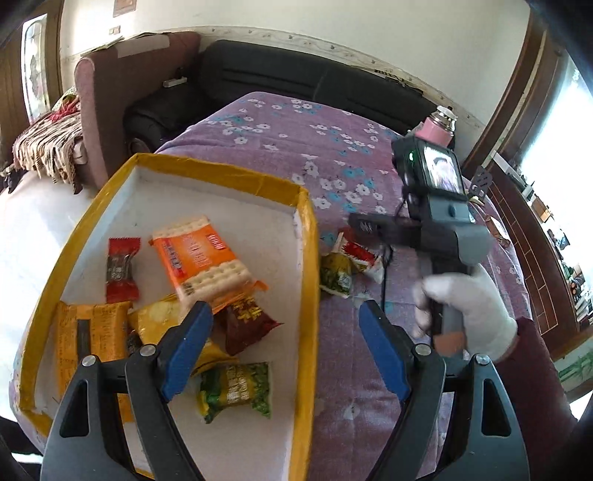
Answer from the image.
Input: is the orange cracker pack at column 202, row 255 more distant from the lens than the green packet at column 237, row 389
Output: yes
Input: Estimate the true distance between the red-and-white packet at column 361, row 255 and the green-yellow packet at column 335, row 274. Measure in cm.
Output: about 6.3 cm
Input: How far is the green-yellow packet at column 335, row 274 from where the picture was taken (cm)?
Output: about 21.0 cm
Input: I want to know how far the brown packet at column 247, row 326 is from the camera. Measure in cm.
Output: about 16.4 cm
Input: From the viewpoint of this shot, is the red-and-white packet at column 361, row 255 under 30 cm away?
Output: yes
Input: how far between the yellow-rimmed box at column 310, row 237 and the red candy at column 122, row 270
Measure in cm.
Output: about 17.8 cm
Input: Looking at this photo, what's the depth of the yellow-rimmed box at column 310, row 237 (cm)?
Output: about 22.0 cm
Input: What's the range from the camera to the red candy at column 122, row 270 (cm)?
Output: about 16.2 cm
